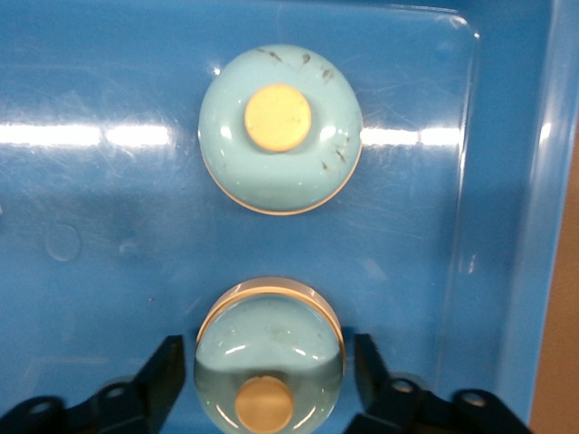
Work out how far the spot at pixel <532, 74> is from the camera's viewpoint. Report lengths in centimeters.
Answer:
Its depth is about 12.0 cm.
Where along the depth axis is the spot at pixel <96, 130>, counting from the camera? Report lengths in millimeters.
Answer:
148 mm, roughly.
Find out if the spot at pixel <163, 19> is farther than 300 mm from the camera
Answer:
No
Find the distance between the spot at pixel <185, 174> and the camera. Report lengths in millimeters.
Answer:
That's 149 mm.
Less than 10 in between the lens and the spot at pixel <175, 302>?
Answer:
Yes
